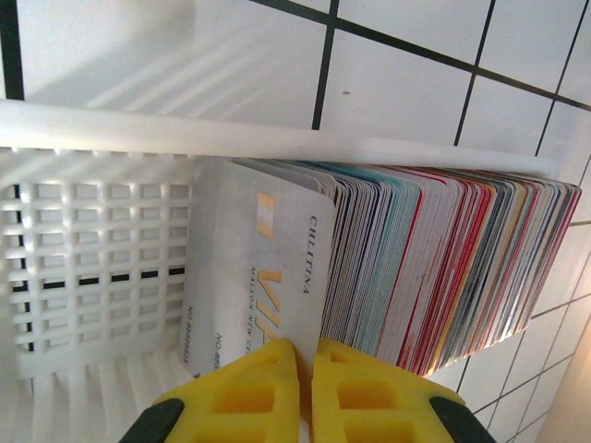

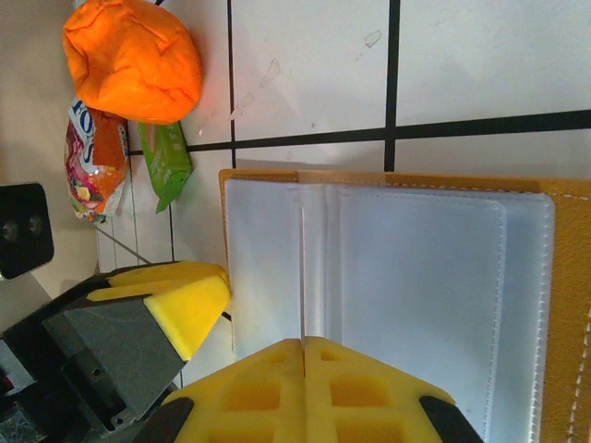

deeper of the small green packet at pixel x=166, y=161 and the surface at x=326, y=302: The small green packet at pixel x=166, y=161
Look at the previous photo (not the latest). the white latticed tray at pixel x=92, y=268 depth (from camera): 120 mm
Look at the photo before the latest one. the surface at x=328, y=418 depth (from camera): 58 mm
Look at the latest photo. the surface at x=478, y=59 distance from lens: 92 mm
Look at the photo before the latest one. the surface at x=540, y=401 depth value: 496 mm
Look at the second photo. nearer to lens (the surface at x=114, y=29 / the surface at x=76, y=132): The surface at x=114, y=29
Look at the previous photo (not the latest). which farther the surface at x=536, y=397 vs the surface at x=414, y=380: The surface at x=536, y=397
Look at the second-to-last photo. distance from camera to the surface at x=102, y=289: 124 mm
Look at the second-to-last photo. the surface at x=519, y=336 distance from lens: 367 mm
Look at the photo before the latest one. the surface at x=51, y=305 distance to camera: 118 mm
